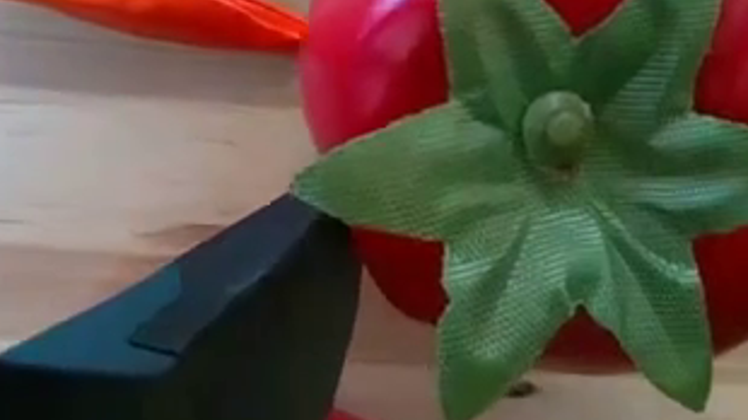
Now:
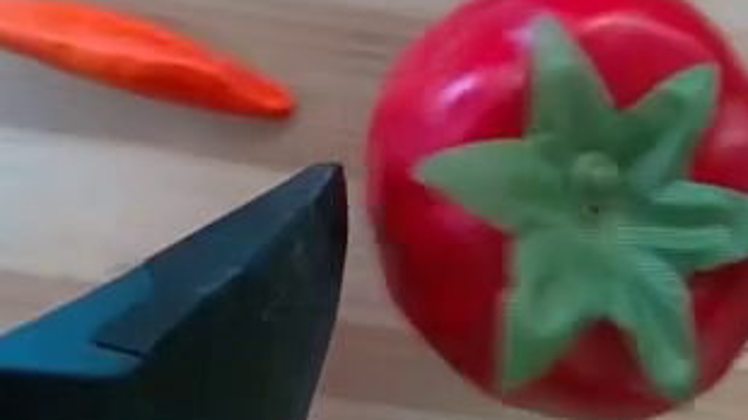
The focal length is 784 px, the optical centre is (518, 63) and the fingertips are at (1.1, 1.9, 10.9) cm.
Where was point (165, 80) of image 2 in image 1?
[175, 16]
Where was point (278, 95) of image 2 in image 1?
[298, 23]
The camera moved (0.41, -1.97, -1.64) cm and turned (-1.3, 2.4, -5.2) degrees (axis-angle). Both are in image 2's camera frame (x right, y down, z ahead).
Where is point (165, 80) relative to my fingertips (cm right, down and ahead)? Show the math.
Same point in image 1: (175, 16)
Lens distortion: small
Without the rotation = (175, 16) rotated by (1.3, -2.4, 5.2) degrees = (141, -36)
Shift in y = -36 − 80 = -116 px
Pixels from centre = -36 − 63 = -99 px
Depth = (focal length × move down − pixels from centre × move ahead) / shift = (784 × (-1.97) − (-99) × (-1.64)) / (-116) = (-1544.48 − 162.36) / (-116) = -1706.84 / (-116) = 14.7 cm
Right of the camera = (x − centre x) × depth / focal length = (165 − 518) × 14.7 / 784 = -6.6 cm
Down from the camera = (y − centre y) × depth / focal length = (80 − 63) × 14.7 / 784 = 0.3 cm
Offset = (right, down, depth) − fingertips = (-6.6, 0.3, 14.7) − (1.1, 1.9, 10.9) = (-7.7, -1.6, 3.8) cm
Between the fingers? no
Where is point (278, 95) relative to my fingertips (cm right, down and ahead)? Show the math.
Same point in image 1: (298, 23)
Lens distortion: small
Without the rotation = (298, 23) rotated by (1.3, -2.4, 5.2) degrees = (267, -17)
Shift in y = -17 − 95 = -112 px
Pixels from centre = -17 − 63 = -80 px
Depth = (focal length × move down − pixels from centre × move ahead) / shift = (784 × (-1.97) − (-80) × (-1.64)) / (-112) = (-1544.48 − 131.2) / (-112) = -1675.68 / (-112) = 15.0 cm
Right of the camera = (x − centre x) × depth / focal length = (278 − 518) × 15.0 / 784 = -4.6 cm
Down from the camera = (y − centre y) × depth / focal length = (95 − 63) × 15.0 / 784 = 0.6 cm
Offset = (right, down, depth) − fingertips = (-4.6, 0.6, 15.0) − (1.1, 1.9, 10.9) = (-5.7, -1.3, 4.1) cm
Between the fingers? no
